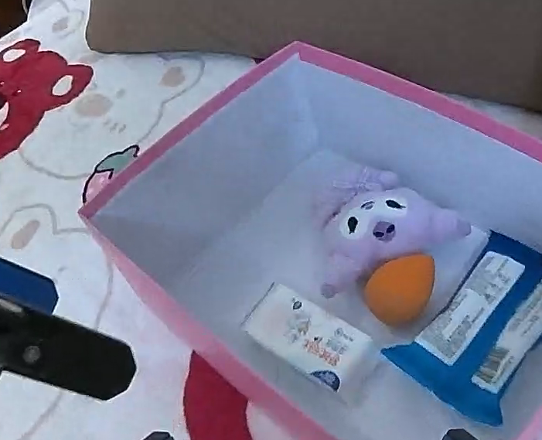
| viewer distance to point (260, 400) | 31 centimeters |
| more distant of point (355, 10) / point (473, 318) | Point (355, 10) |
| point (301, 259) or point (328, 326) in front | Point (328, 326) |
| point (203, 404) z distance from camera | 36 centimeters |
